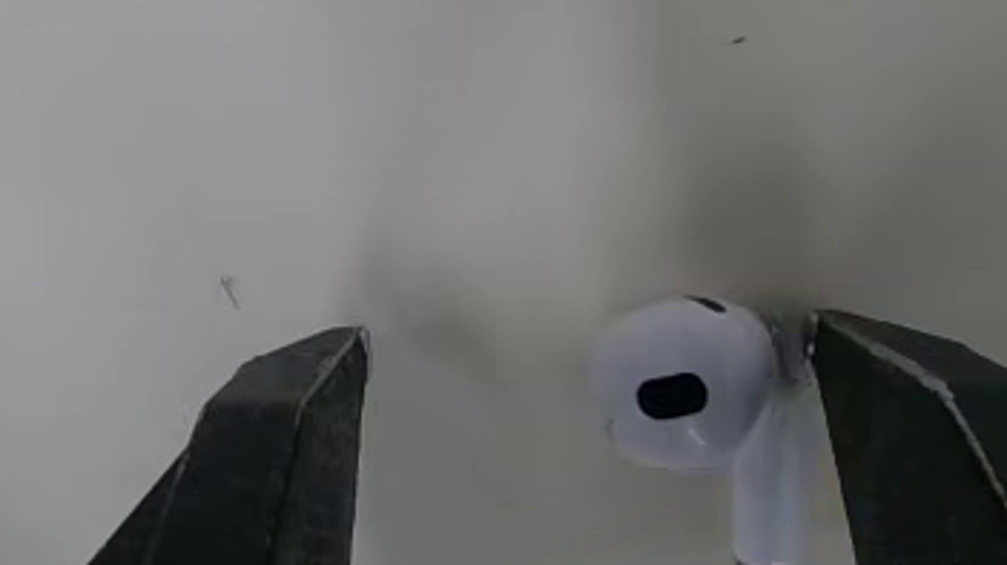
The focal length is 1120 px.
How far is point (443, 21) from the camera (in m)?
0.096
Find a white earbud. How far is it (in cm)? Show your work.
Position in the image: (698, 391)
Endpoints: (621, 319), (808, 497)
Span in pixels = √((808 − 621)² + (497 − 319)²) = 258 px
Real span ≈ 2.4 cm
Depth = focal length × real span / span in pixels = 1120 × 2.4 / 258 = 10.4 cm
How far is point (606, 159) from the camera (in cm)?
9.8
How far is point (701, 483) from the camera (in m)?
0.106
